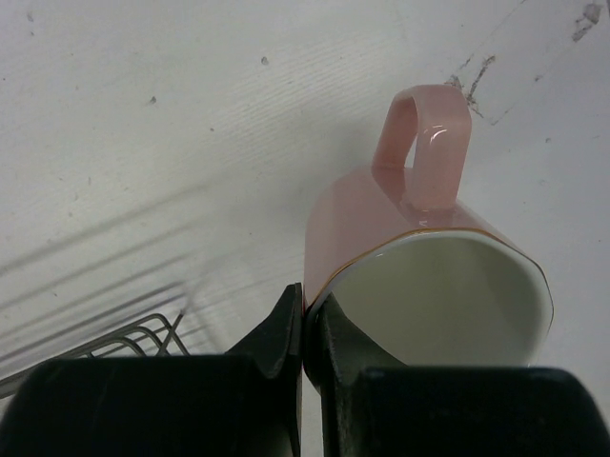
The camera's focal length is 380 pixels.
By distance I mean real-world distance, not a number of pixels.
| point (233, 31)–point (166, 245) distance | 144 mm |
| Euclidean point (545, 103)–point (60, 38) | 300 mm |
| viewer distance to point (545, 103) | 236 mm |
| direct distance point (231, 113)–point (56, 159) | 118 mm |
| camera range to point (56, 159) | 240 mm |
| point (233, 31) vs point (166, 245) nearer | point (233, 31) |
